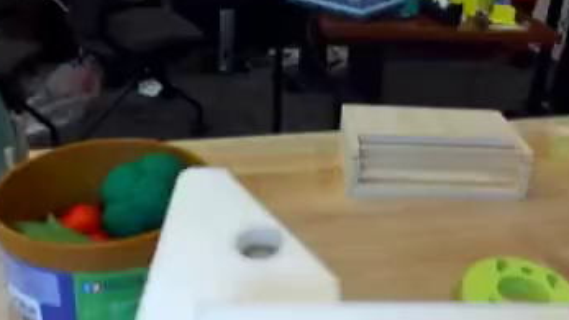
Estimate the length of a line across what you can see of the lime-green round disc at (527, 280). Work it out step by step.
Physical span: about 8.3 cm
Endpoints: (463, 279), (568, 281)
Apparent span = sqrt((568 - 463)^2 + (281 - 279)^2) = 105 px
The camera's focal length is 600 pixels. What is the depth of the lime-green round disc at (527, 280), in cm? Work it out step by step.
Distance from the camera = focal length * physical span / apparent span = 600 * 8.3 / 105 = 47.4 cm
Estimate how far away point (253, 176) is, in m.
0.61
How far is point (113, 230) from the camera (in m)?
0.40
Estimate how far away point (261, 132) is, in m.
2.73
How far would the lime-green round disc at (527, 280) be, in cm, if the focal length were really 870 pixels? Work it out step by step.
Distance from the camera = focal length * physical span / apparent span = 870 * 8.3 / 105 = 68.8 cm
